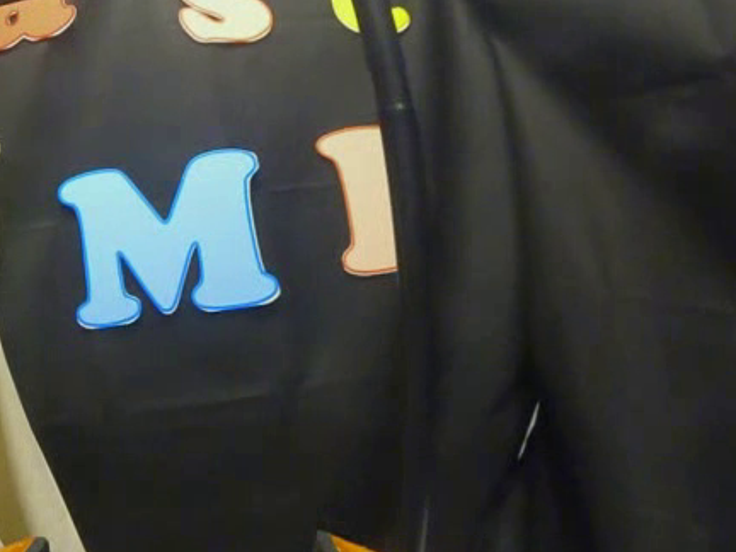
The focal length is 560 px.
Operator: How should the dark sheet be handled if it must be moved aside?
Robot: Gently, without creasing or tearing it.
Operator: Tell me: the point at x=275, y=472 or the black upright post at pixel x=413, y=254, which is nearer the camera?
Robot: The black upright post at pixel x=413, y=254 is in front.
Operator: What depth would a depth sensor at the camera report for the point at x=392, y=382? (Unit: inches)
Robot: It's about 38.3 in away.
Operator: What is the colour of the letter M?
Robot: Light blue with a darker blue edge.
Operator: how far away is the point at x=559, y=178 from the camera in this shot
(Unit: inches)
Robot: The camera is 36.0 in from the point at x=559, y=178.
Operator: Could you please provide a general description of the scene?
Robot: The photo shows a dark, sheet-like backdrop with creases and folds, decorated with colourful letters. A large letter M is fully visible, while other letters are partly hidden or cut off at the top of the frame. Small orange and black parts, probably the gripper's, appear along the bottom edge.
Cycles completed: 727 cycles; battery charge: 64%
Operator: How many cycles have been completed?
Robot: 727 cycles.
